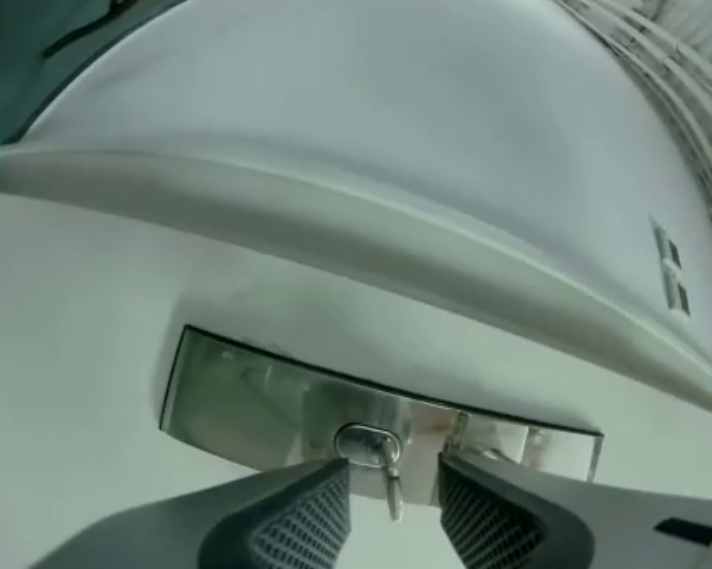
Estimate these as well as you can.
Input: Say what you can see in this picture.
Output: Your two gripper fingers are reaching toward a small key in a shiny metal lock plate on a pale surface.
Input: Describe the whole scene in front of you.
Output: A pale, smooth surface with a raised ridge running across it fills most of the view. Below the ridge is a reflective metal plate with a lock and a key in it, and your dark, textured gripper fingertips are on either side of the key. Two small dark rectangles are on the right, and some pale lines or strands curve across the upper right corner.
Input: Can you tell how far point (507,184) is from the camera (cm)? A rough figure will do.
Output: Depth: 29 cm.
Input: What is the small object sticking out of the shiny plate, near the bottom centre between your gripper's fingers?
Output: A small key.
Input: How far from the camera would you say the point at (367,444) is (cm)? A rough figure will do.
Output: 12 cm or so.
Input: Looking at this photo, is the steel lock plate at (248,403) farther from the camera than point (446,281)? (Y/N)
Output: N
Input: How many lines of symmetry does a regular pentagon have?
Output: A regular pentagon has five lines of symmetry.
